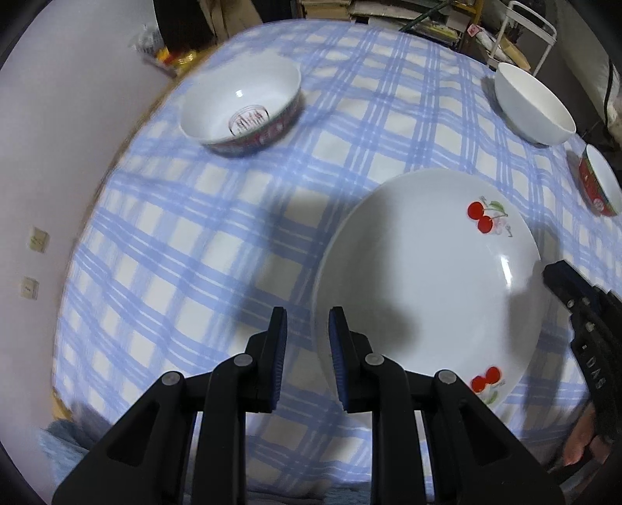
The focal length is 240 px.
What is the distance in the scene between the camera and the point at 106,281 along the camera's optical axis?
191 mm

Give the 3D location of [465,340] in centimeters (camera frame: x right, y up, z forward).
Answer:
(12.1, -6.7, 14.6)

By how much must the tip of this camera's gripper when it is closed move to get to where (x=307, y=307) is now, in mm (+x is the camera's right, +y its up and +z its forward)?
(0, -4, 38)

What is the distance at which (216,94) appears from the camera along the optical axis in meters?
0.189

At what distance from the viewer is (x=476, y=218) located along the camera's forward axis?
15.2 centimetres

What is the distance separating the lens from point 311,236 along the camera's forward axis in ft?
0.589

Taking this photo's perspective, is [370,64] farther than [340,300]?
Yes

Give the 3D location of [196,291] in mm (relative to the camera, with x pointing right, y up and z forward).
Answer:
(-89, -31, 175)

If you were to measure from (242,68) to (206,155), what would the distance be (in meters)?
0.097

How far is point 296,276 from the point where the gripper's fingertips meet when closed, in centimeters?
4.8

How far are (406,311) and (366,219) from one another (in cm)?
7.2

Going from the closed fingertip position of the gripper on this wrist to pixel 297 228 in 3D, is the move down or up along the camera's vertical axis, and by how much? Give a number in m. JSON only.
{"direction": "up", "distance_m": 0.054}

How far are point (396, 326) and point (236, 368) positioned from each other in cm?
11.9

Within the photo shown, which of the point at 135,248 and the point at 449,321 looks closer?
the point at 449,321

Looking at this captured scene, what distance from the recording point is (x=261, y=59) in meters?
0.172

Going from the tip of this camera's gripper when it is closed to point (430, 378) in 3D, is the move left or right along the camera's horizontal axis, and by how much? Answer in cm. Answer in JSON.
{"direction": "right", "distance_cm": 4.4}

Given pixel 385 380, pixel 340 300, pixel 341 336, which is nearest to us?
pixel 385 380

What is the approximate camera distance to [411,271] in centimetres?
15.8

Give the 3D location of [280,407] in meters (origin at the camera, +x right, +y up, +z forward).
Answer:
(-0.021, -0.115, 0.151)

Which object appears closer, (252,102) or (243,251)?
(243,251)

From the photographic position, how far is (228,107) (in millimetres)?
203

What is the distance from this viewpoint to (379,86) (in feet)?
0.691

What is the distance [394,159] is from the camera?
0.615ft

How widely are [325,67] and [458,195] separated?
21.7 cm

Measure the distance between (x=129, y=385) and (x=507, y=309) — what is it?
35.4cm

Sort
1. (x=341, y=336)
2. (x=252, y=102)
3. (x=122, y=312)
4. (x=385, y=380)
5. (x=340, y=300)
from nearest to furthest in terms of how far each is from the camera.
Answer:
(x=385, y=380) → (x=341, y=336) → (x=340, y=300) → (x=122, y=312) → (x=252, y=102)

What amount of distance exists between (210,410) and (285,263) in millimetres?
131
